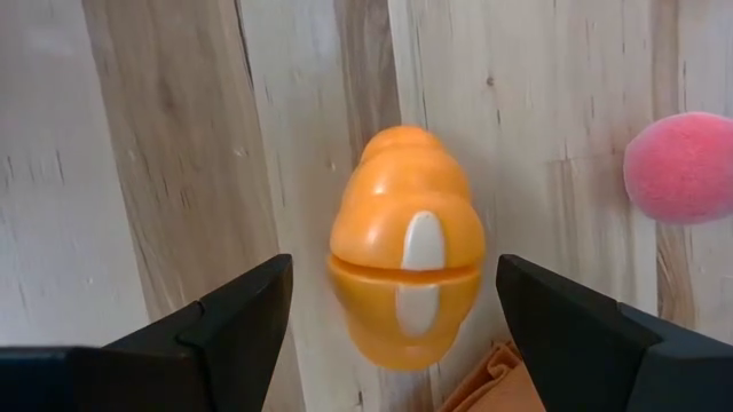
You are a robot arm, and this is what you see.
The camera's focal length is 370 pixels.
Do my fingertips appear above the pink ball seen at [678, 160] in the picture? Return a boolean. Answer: False.
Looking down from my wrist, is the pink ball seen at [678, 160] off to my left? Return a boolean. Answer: False
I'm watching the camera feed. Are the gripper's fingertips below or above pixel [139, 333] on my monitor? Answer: The gripper's fingertips appear above pixel [139, 333] in the image.
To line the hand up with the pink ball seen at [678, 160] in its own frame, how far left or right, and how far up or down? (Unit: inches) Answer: Go 3.1 in to the right and 1.3 in up.
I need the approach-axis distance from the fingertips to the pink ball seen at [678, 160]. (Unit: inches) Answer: The pink ball seen at [678, 160]: 0.3 in.
